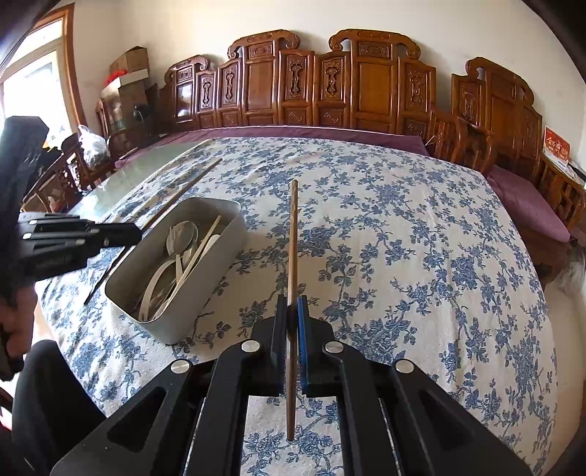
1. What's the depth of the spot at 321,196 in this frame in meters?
About 0.400 metres.
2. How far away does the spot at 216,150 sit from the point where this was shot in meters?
It's about 0.637 metres away.
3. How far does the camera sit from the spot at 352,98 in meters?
Maybe 1.024 metres.
